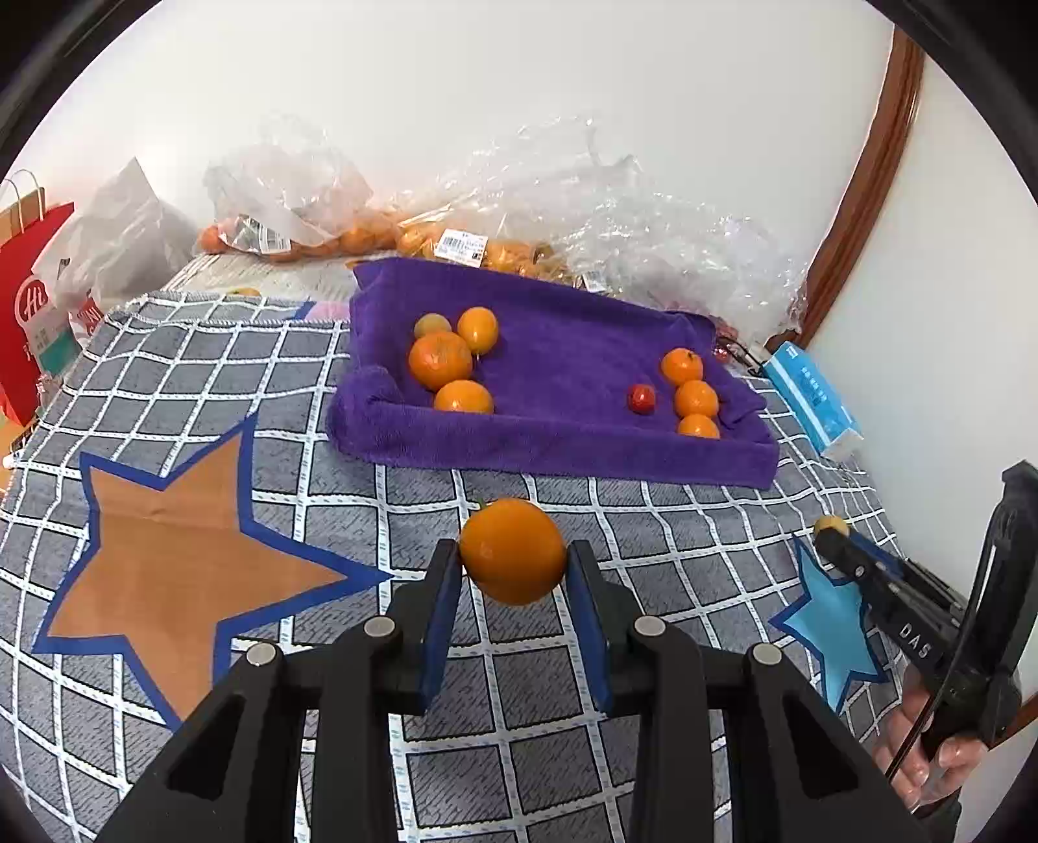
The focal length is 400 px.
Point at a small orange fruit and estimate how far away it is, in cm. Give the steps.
Position in the image: (513, 548)
Opposite edges: (487, 506), (540, 597)
Span in the image = sqrt((540 - 487)**2 + (597 - 506)**2) = 105 px
Real span ~ 3.2 cm
Distance from the camera = focal length * real span / span in the image = 400 * 3.2 / 105 = 12.2 cm
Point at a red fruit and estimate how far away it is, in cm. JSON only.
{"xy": [639, 396], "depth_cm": 30.1}
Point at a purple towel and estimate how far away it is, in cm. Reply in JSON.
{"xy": [564, 364], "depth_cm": 32.9}
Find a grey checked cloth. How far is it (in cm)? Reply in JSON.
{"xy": [513, 756], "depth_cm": 12.4}
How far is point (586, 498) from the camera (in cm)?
23.7
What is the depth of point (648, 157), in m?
0.418
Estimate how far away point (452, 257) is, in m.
0.404
